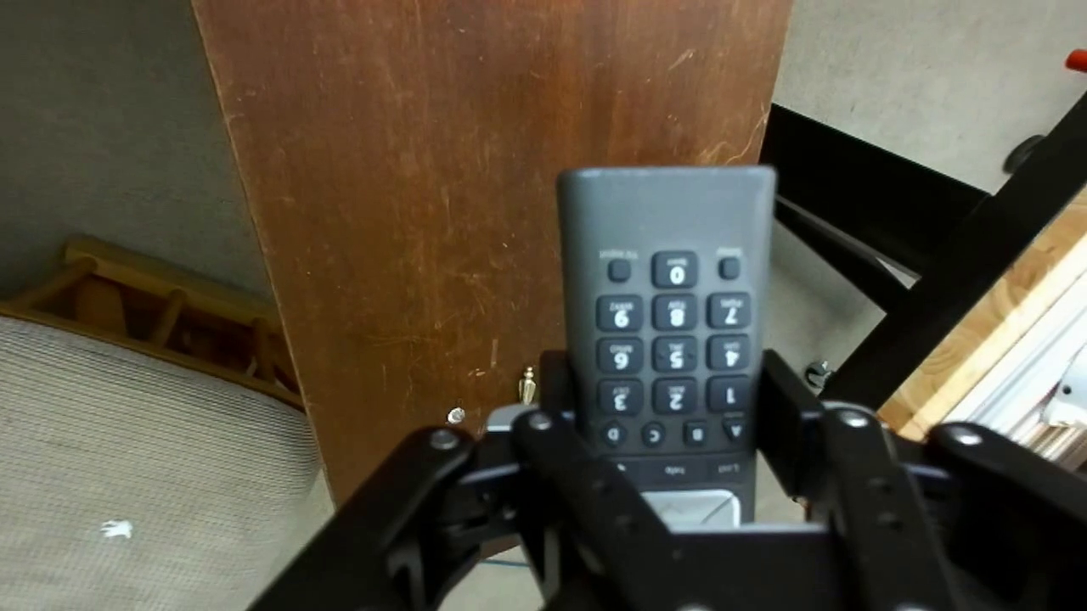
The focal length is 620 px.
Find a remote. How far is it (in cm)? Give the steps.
Location: (662, 226)
Opposite edges: (567, 348), (760, 348)
Size in the image = 760 - 567 = 193 px
Physical size ≈ 4.5 cm
Depth = focal length × physical size / size in the image = 620 × 4.5 / 193 = 14.5 cm
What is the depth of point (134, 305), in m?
0.882
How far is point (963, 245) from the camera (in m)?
0.613
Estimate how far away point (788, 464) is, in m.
0.140
